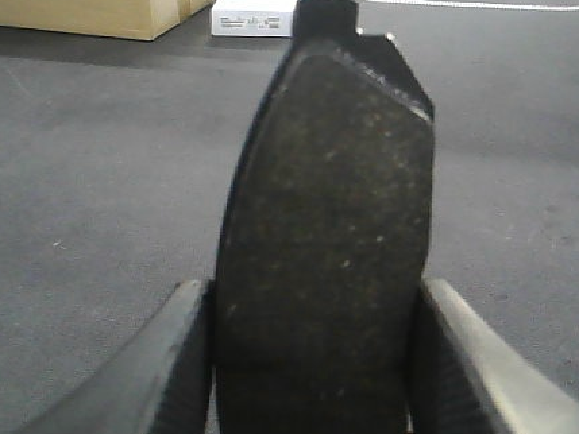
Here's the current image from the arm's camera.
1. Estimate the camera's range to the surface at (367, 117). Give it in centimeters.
Approximately 11.3 cm.
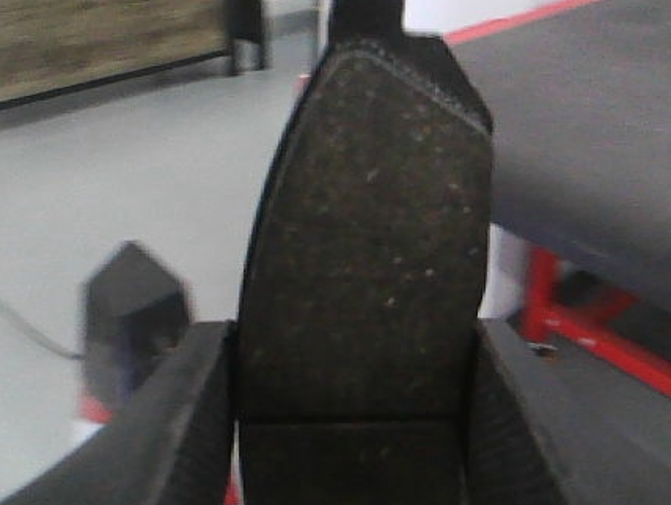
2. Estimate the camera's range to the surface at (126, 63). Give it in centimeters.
Approximately 308.7 cm.
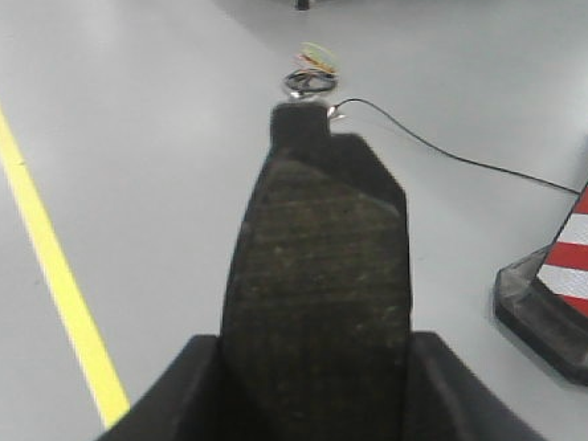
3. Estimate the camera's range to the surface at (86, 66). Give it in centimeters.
Approximately 248.8 cm.
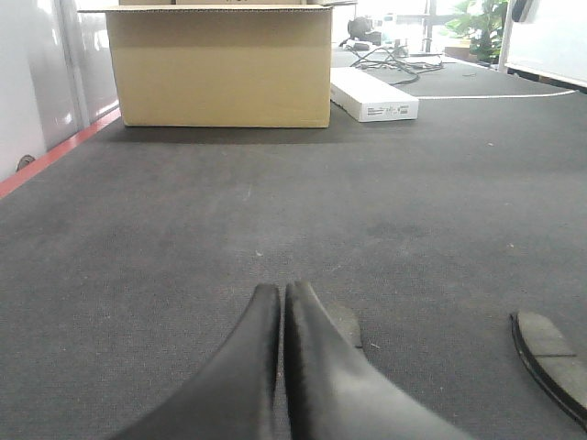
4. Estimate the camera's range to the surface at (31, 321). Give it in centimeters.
Approximately 38.8 cm.
